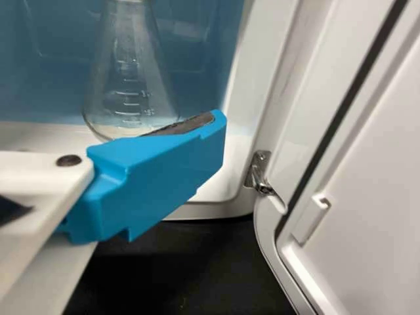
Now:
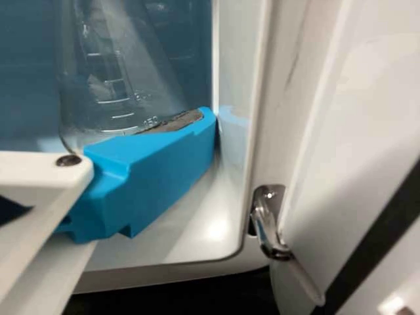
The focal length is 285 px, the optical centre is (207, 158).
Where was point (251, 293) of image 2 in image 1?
[238, 230]
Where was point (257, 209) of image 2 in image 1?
[253, 166]
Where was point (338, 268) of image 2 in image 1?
[296, 186]
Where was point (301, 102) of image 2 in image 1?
[287, 103]
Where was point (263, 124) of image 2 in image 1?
[266, 113]
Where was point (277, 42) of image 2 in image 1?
[280, 74]
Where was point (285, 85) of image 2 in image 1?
[280, 94]
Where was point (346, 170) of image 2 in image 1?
[304, 134]
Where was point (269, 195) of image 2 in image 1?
[261, 158]
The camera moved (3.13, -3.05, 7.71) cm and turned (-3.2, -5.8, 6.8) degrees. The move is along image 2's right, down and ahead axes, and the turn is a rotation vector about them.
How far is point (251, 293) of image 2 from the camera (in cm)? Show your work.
Same point in image 1: (238, 230)
Lens distortion: small
Corrected for the turn = (238, 230) rotated by (3.2, 5.8, -6.8) degrees = (274, 209)
Disparity in y = 209 - 293 = -84 px
Pixels from centre = 209 - 158 = 51 px
Depth = (focal length * move down - pixels from centre * move ahead) / disparity = (285 * (-3.05) - 51 * 7.71) / (-84) = (-869.25 - 393.21) / (-84) = -1262.46 / (-84) = 15.0 cm
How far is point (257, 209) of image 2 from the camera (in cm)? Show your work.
Same point in image 1: (253, 166)
Lens distortion: small
Corrected for the turn = (253, 166) rotated by (3.2, 5.8, -6.8) degrees = (283, 143)
Disparity in y = 143 - 209 = -66 px
Pixels from centre = 143 - 158 = -15 px
Depth = (focal length * move down - pixels from centre * move ahead) / disparity = (285 * (-3.05) - (-15) * 7.71) / (-66) = (-869.25 - (-115.65)) / (-66) = -753.6 / (-66) = 11.4 cm
